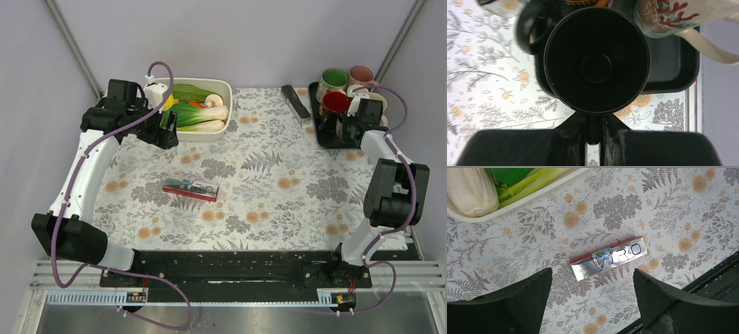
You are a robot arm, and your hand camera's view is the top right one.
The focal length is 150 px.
Report the depth value at the coral-patterned mug near (667, 15). I need it in millimetres. A rough figure will do. Say it as you would aloud.
One hundred fifty-four millimetres.
How far is point (627, 73) from me, looking through this camera, in millimetres? A rough figure will do. Say it as you would aloud.
One hundred nine millimetres.
Less than 73 millimetres from the camera: is that where the black mug near (596, 58) is? Yes or no?
No.
Answer this for the image: point (628, 72) closer to the camera than point (528, 115)? Yes or no?
Yes.
Camera distance of point (602, 63), in millimetres? A rough figure will do. Say it as you would aloud.
One hundred twenty-eight millimetres.
camera to point (456, 31) distance pls
I need it in millimetres. A rough figure will do. Say it as you would aloud.
Two hundred seventeen millimetres.
